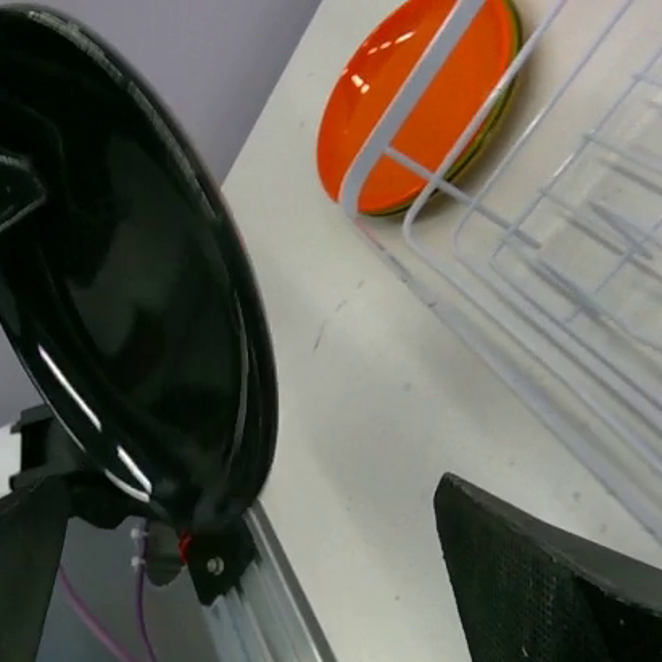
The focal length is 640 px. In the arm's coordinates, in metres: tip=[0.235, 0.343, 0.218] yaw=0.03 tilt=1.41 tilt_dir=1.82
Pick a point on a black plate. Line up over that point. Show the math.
Black plate: at (123, 289)
Going straight down, the gripper lands at: (642, 561)
Gap right in the picture ≈ -0.044 m
Gap up in the picture ≈ 0.067 m
Picture right, in the arm's axes = (cos(yaw), sin(yaw)) = (cos(0.03), sin(0.03)) = (1.000, 0.030)
Picture up, in the arm's axes = (-sin(yaw), cos(yaw)) = (-0.030, 1.000)
Move = gap right × picture right + gap up × picture up = -0.044 × (1.000, 0.030) + 0.067 × (-0.030, 1.000) = (-0.046, 0.066) m
Target = tip + move = (0.235, 0.343) + (-0.046, 0.066) = (0.189, 0.409) m
Distance to move = √((-0.046)² + 0.066²) = 0.080 m
Lined up already (within 0.02 m)? 0.080 ≥ 0.02, so no
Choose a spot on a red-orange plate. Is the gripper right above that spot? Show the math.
Red-orange plate: at (374, 74)
Going straight down, the gripper lands at: (642, 561)
Gap right in the picture ≈ -0.085 m
Gap up in the picture ≈ 0.353 m
Picture right, in the arm's axes = (cos(yaw), sin(yaw)) = (cos(0.03), sin(0.03)) = (1.000, 0.030)
Picture up, in the arm's axes = (-sin(yaw), cos(yaw)) = (-0.030, 1.000)
Move = gap right × picture right + gap up × picture up = -0.085 × (1.000, 0.030) + 0.353 × (-0.030, 1.000) = (-0.096, 0.350) m
Target = tip + move = (0.235, 0.343) + (-0.096, 0.350) = (0.139, 0.693) m
Distance to move = √((-0.096)² + 0.350²) = 0.363 m
Lined up (within 0.02 m)? 0.363 ≥ 0.02, so no
